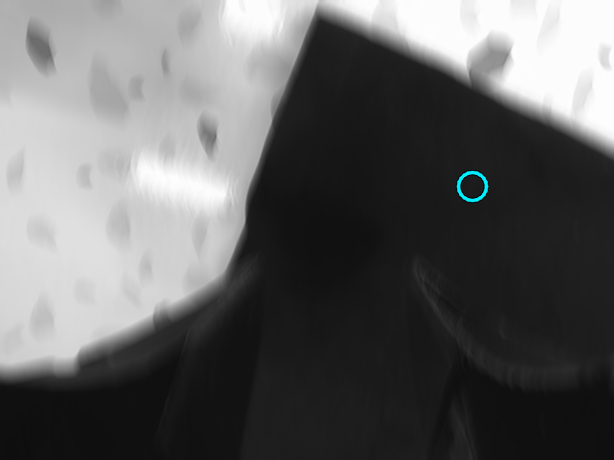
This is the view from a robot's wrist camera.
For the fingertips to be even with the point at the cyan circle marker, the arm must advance 1.8 in.
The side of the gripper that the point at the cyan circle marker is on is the right.
